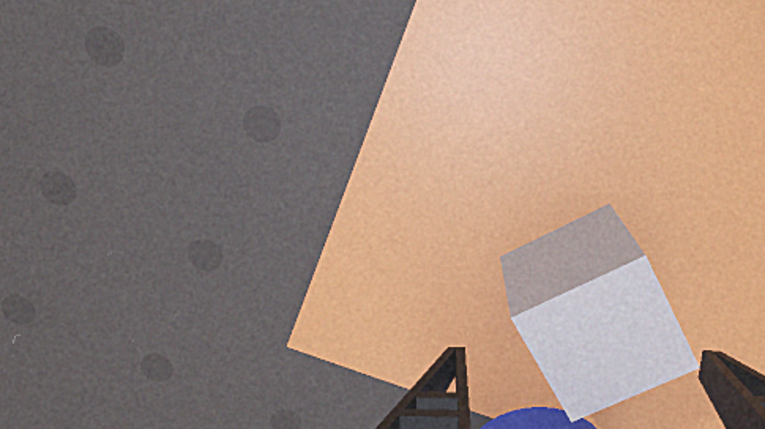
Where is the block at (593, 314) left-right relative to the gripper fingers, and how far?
Right by 2.0 centimeters
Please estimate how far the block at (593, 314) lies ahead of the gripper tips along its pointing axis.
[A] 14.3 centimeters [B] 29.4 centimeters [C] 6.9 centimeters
[C] 6.9 centimeters
